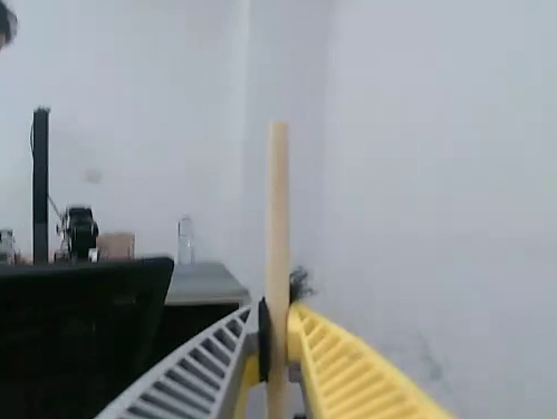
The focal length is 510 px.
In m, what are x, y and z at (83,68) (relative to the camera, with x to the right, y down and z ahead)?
(-0.628, -0.452, 1.681)

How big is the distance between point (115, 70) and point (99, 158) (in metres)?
0.29

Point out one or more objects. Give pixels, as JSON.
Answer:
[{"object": "chopstick", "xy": [278, 217]}]

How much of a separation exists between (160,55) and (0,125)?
0.55 m

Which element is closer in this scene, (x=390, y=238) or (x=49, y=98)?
(x=390, y=238)

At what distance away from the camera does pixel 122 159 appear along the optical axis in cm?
173.4

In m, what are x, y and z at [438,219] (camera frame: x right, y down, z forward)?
(0.313, 0.020, 0.985)

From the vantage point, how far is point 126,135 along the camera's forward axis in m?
1.73

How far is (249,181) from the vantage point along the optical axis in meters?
1.72

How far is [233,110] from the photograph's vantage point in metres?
1.80

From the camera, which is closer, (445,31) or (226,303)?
(445,31)

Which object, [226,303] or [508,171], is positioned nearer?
[508,171]

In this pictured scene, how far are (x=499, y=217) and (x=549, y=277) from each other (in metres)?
0.13

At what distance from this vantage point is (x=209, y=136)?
1.79 meters

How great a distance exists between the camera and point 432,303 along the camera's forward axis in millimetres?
991

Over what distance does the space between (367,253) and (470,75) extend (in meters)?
0.46

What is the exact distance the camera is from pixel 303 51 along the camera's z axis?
5.037ft

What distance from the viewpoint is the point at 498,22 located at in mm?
876
